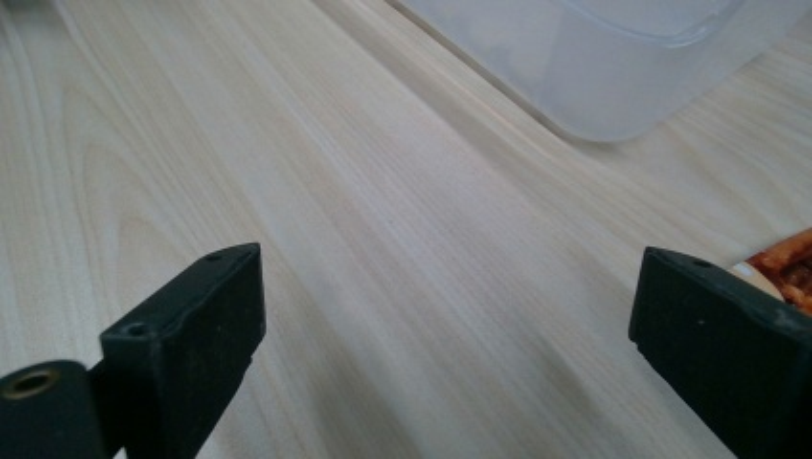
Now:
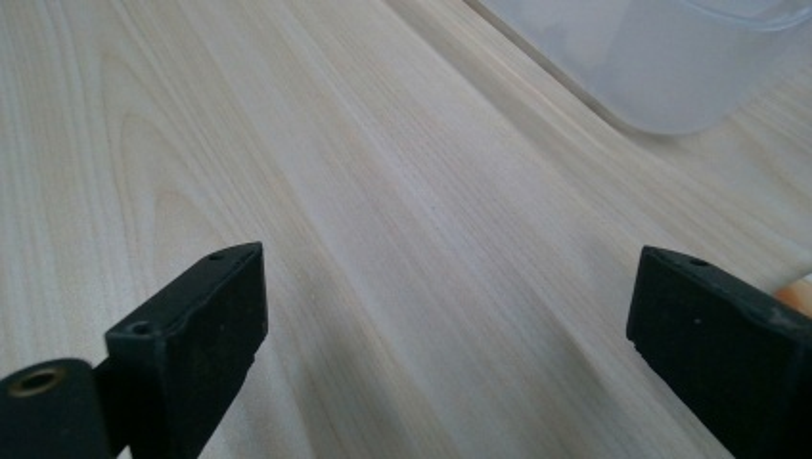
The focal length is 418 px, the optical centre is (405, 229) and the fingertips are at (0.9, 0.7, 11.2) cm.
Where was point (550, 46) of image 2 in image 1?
[497, 65]
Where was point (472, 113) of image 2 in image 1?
[426, 130]
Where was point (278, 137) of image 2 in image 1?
[240, 161]
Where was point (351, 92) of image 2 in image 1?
[310, 115]
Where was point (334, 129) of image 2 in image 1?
[294, 151]
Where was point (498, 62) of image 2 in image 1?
[450, 81]
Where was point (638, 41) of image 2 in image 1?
[570, 57]
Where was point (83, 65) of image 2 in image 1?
[44, 100]
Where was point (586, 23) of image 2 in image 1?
[525, 43]
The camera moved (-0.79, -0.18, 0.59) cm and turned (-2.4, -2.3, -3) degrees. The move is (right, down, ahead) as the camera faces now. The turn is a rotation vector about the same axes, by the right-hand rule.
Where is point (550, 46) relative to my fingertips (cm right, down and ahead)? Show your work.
In image 1: (497, 65)
Lens distortion: small
With the camera's turn undone = (497, 65) rotated by (2.4, 2.3, 3) degrees = (526, 48)
Disparity in x = 526 - 550 = -24 px
Pixels from centre = 526 - 405 = 121 px
Depth = (focal length * move right - pixels from centre * move ahead) / disparity = (418 * (-0.79) - 121 * 0.59) / (-24) = (-330.22 - 71.39) / (-24) = -401.61 / (-24) = 16.7 cm
Right of the camera = (x - centre x) * depth / focal length = (550 - 405) * 16.7 / 418 = 5.8 cm
Down from the camera = (y - centre y) * depth / focal length = (46 - 229) * 16.7 / 418 = -7.3 cm
Offset = (right, down, depth) - fingertips = (5.8, -7.3, 16.7) - (0.9, 0.7, 11.2) = (4.9, -8.0, 5.5) cm
Between the fingers? no
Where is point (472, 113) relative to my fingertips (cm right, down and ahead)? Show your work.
In image 1: (426, 130)
Lens distortion: small
With the camera's turn undone = (426, 130) rotated by (2.4, 2.3, 3) degrees = (449, 113)
Disparity in x = 449 - 472 = -23 px
Pixels from centre = 449 - 405 = 44 px
Depth = (focal length * move right - pixels from centre * move ahead) / disparity = (418 * (-0.79) - 44 * 0.59) / (-23) = (-330.22 - 25.96) / (-23) = -356.18 / (-23) = 15.5 cm
Right of the camera = (x - centre x) * depth / focal length = (472 - 405) * 15.5 / 418 = 2.5 cm
Down from the camera = (y - centre y) * depth / focal length = (113 - 229) * 15.5 / 418 = -4.3 cm
Offset = (right, down, depth) - fingertips = (2.5, -4.3, 15.5) - (0.9, 0.7, 11.2) = (1.6, -5.0, 4.3) cm
Between the fingers? no
